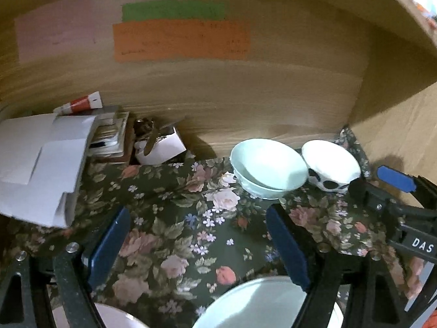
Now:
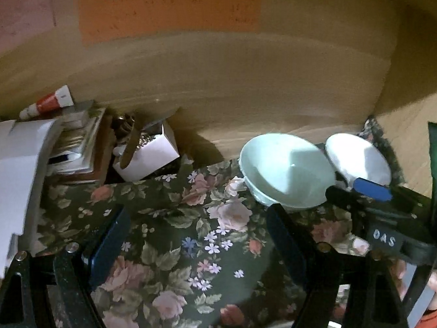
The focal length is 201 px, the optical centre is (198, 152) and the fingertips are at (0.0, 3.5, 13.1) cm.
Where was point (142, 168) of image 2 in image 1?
[158, 157]
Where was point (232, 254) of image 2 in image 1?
[224, 227]
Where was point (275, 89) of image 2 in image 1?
[260, 104]
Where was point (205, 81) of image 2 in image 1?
[206, 96]
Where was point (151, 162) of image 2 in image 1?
[165, 153]
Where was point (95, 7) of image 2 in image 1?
[128, 34]
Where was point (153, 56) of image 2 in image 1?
[168, 75]
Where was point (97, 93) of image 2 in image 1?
[122, 100]
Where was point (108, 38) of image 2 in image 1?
[136, 59]
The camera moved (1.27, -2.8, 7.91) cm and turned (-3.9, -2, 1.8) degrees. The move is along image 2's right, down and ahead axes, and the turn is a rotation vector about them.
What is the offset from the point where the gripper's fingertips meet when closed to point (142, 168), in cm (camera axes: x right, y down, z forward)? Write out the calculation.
Match in image 1: (158, 157)
Lens distortion: small
With the camera's turn undone = (158, 157) rotated by (3.9, 2, -1.8) degrees = (165, 144)
Shift in y = 144 - 168 = -24 px
Pixels from centre = 144 - 152 = -8 px
Depth = (focal length * move down - pixels from centre * move ahead) / shift = (201 * (-2.8) - (-8) * 7.91) / (-24) = (-562.8 - (-63.28)) / (-24) = -499.52 / (-24) = 20.8 cm
Right of the camera = (x - centre x) * depth / focal length = (142 - 198) * 20.8 / 201 = -5.8 cm
Down from the camera = (y - centre y) * depth / focal length = (168 - 152) * 20.8 / 201 = 1.7 cm
Offset = (right, down, depth) - fingertips = (-5.8, 1.7, 20.8) - (0.0, 3.5, 13.1) = (-5.8, -1.8, 7.7) cm
Is that point where the fingertips would close? no
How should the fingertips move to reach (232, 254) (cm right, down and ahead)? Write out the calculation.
Match in image 1: (224, 227)
Lens distortion: too large to triangulate
Estimated depth ~ 21.3 cm
Right of the camera ~ 4.0 cm
Down from the camera ~ 12.0 cm
Offset = (right, down, depth) - fingertips = (4.0, 12.0, 21.3) - (0.0, 3.5, 13.1) = (4.0, 8.5, 8.2) cm
Is that point where the fingertips would close? no
